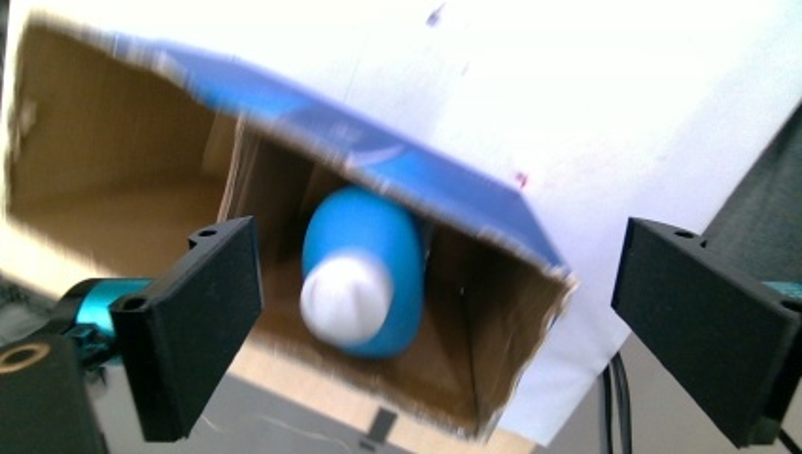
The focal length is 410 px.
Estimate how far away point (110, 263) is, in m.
0.20
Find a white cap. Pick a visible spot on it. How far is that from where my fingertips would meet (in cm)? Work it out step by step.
Where the fingertips would meet: pixel (436, 254), depth ≈ 11.4 cm
White cap: pixel (347, 292), depth ≈ 14.0 cm
Ahead = object depth - fingertip depth = 14.0 - 11.4 = 2.6 cm
Right of the fingertips ≈ -2.8 cm
Down from the fingertips ≈ 1.5 cm
Distance = sqrt(ahead^2 + right^2 + down^2) = sqrt(2.6^2 + (-2.8)^2 + 1.5^2) = 4.1 cm
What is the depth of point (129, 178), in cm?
26.7
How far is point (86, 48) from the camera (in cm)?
20.0
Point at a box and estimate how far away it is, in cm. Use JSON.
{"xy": [171, 140], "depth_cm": 29.4}
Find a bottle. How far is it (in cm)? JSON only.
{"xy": [364, 260], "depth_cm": 14.8}
